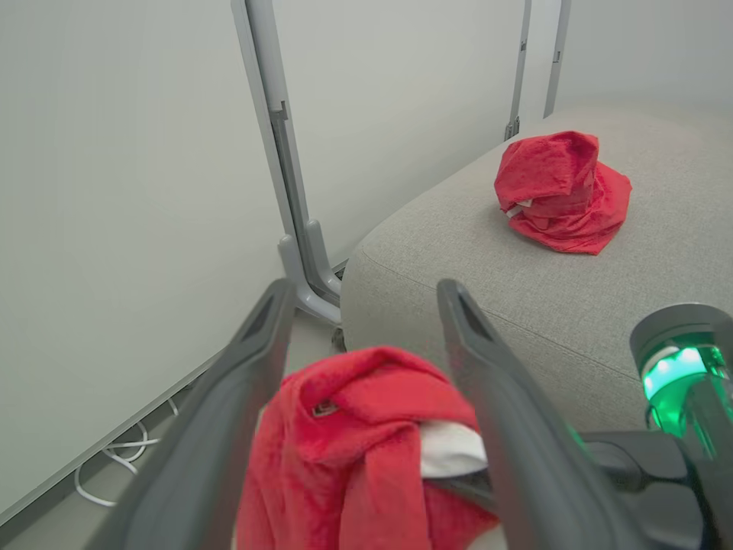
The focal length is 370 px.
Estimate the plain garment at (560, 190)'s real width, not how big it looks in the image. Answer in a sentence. For the plain garment at (560, 190), the width is 0.174 m.
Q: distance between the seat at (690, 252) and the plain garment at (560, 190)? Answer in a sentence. The seat at (690, 252) and the plain garment at (560, 190) are 0.188 m apart.
